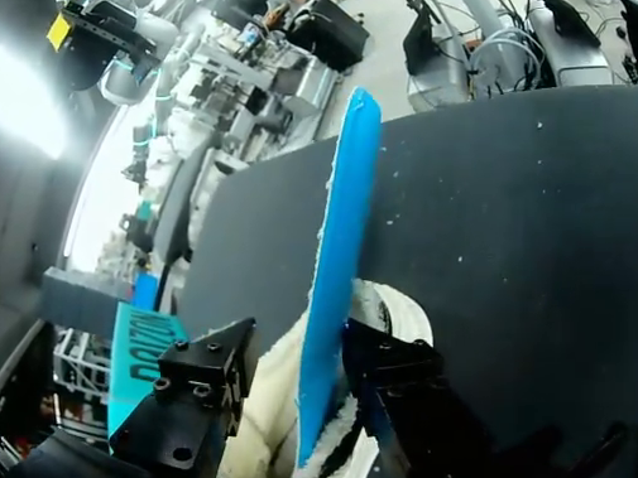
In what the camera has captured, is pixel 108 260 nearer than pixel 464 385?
No

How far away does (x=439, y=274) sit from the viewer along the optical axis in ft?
0.52

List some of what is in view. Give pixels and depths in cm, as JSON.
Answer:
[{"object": "shoe", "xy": [399, 313], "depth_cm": 14.3}]

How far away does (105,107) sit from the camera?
11.223 feet

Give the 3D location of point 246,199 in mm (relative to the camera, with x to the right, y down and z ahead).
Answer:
(-126, -69, 454)

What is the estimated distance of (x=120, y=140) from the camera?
3835 mm

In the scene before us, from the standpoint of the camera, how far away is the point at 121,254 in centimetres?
425.0

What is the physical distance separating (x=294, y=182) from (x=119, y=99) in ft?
1.21

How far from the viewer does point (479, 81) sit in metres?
0.63

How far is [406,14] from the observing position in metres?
1.49

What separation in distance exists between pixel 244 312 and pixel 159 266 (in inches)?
45.25

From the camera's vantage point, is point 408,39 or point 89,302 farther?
point 89,302

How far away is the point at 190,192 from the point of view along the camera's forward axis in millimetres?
1134

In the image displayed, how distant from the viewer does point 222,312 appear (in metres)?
0.38

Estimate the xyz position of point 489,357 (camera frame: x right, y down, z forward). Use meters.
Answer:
(0.095, 0.066, 0.115)

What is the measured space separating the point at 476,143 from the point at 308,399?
0.621 feet

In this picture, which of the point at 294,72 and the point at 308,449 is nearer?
the point at 308,449

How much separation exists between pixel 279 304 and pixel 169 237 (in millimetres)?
1096
